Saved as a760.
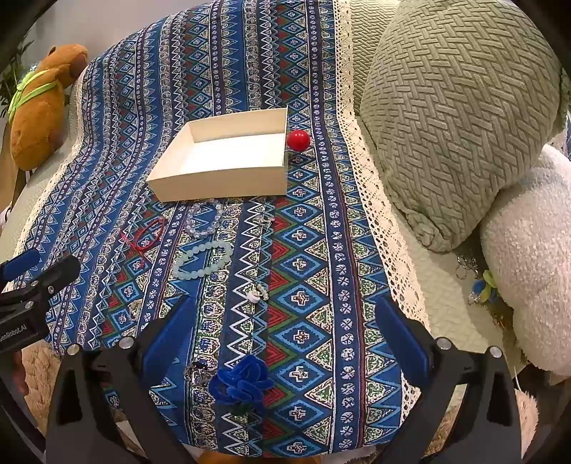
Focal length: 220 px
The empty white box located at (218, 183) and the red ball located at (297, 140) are 13 centimeters apart.
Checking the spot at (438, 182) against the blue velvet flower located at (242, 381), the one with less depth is the blue velvet flower located at (242, 381).
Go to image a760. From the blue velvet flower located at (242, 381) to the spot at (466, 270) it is 27 centimeters.
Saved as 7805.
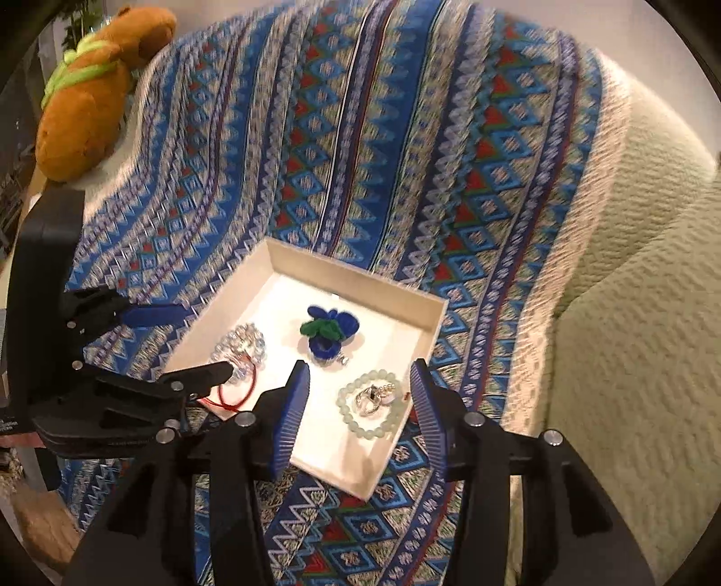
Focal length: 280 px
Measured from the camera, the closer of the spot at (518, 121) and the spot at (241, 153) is the spot at (518, 121).
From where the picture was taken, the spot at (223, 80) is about 26 centimeters away.
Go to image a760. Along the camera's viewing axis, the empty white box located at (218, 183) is 27 centimeters out.
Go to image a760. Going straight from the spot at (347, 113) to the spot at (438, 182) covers 29 centimeters.
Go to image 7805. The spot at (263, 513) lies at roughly 18 centimeters from the camera.
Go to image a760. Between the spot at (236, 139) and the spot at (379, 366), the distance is 41 centimeters.
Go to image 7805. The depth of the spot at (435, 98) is 21 centimeters.
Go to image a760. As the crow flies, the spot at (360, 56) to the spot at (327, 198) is 34 centimeters.
